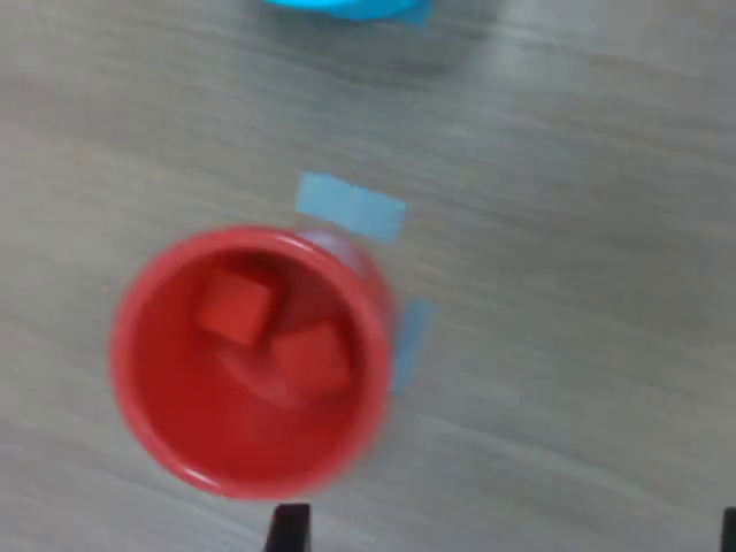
Can you tell how far the spot at (73, 288) is from the camera? Close to 317 mm.
How far is the spot at (79, 505) from the spot at (73, 288)? Roughly 106 mm.
Please report the distance between the lens and the spot at (386, 21). 270 mm or so.
How far back from the lens is the spot at (727, 489)? That's 282 mm.
dist the spot at (213, 227) to the spot at (628, 254)? Straight line: 169 mm.
Work out how far the spot at (213, 227) is from the camera's viewpoint. It's 299 mm away.
is the spot at (79, 505) more distant from the lens than the spot at (235, 81) yes
The spot at (386, 21) from the spot at (235, 81), distance? Close to 66 mm.
